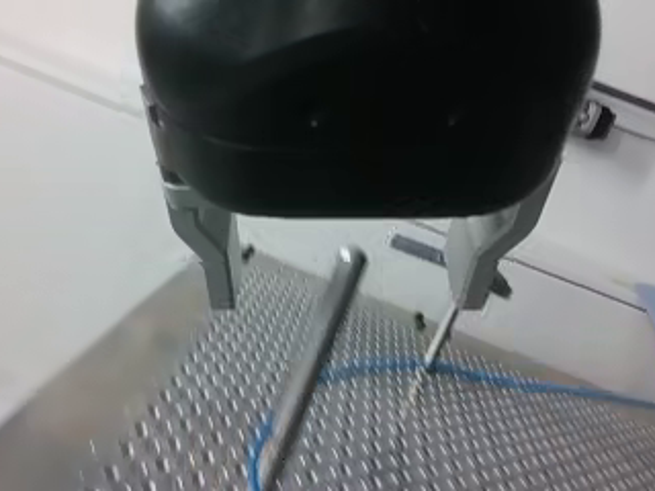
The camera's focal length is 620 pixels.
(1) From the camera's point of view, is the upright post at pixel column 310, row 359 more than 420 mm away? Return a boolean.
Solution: False
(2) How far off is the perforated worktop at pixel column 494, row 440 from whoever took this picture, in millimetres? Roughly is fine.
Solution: Approximately 501 mm.
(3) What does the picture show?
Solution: A black gripper with two grey fingers is above a patterned metal surface with metal rods and a blue cable.
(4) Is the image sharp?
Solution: No, it's somewhat blurry
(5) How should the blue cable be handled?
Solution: Gently, without pulling or snagging it
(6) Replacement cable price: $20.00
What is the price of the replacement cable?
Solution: $20.00
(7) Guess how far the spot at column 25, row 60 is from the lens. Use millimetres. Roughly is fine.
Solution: Approximately 1224 mm.
